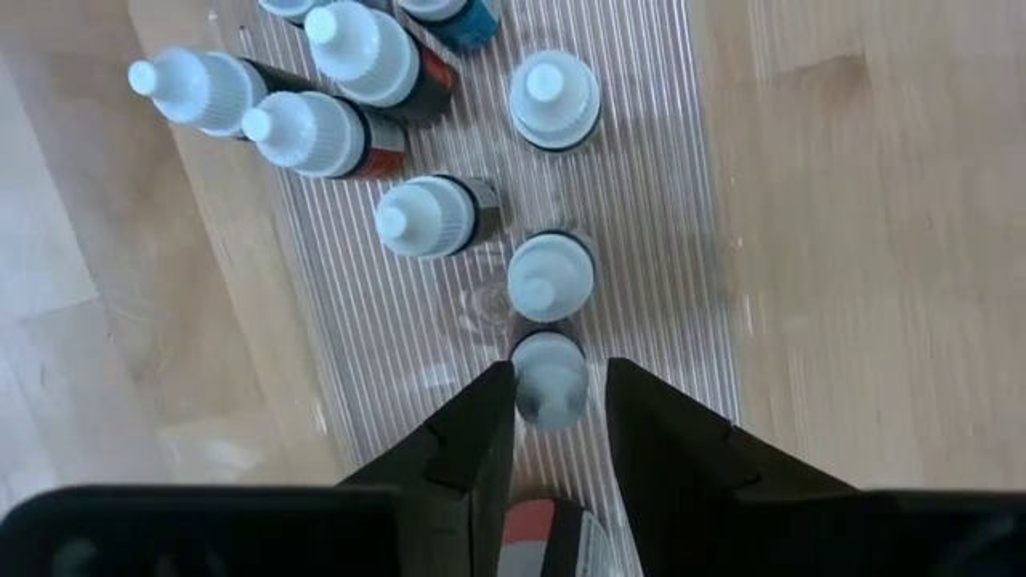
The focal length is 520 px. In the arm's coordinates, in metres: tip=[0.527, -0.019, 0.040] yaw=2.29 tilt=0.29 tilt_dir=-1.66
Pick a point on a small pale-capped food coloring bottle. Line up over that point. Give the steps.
Small pale-capped food coloring bottle: pixel (550, 374)
Going straight down, the gripper lands at: (565, 384)
Gap right in the picture ≈ -0.002 m
Gap up in the picture ≈ 0.006 m
Picture right, in the arm's axes = (cos(yaw), sin(yaw)) = (cos(2.29), sin(2.29)) = (-0.659, 0.752)
Picture up, in the arm's axes = (-sin(yaw), cos(yaw)) = (-0.752, -0.659)
Move = gap right × picture right + gap up × picture up = -0.002 × (-0.659, 0.752) + 0.006 × (-0.752, -0.659) = (-0.003, -0.005) m
Target = tip + move = (0.527, -0.019) + (-0.003, -0.005) = (0.524, -0.024) m
Length of the move = √((-0.003)² + (-0.005)²) = 0.006 m
Already lined up (within 0.02 m)? 0.006 < 0.02, so yes
